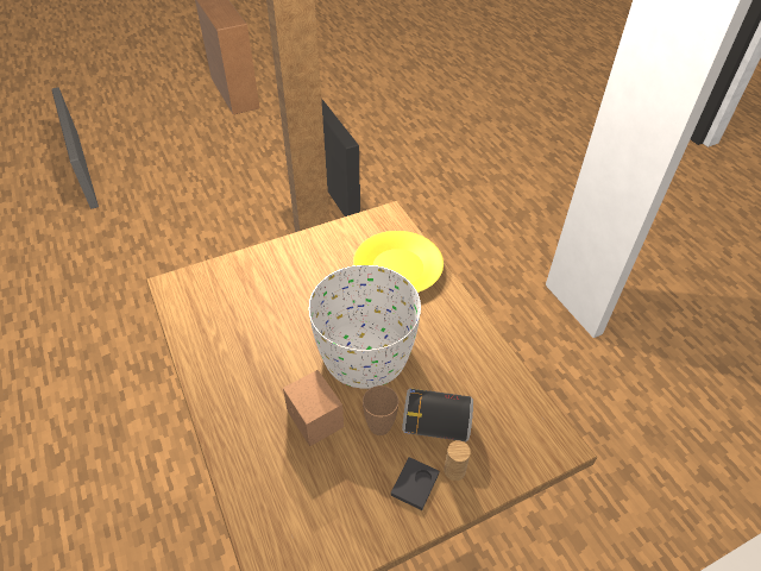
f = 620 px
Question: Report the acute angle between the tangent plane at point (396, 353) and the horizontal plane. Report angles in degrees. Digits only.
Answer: 85

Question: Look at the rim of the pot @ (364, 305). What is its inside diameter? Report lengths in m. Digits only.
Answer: 0.189

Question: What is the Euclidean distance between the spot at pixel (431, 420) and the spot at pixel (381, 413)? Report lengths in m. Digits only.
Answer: 0.106

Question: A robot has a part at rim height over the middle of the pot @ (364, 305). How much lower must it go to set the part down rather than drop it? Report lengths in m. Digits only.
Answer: 0.136

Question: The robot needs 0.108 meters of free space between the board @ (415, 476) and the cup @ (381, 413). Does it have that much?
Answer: no

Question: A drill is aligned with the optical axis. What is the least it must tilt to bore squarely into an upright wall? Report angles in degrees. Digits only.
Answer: 48

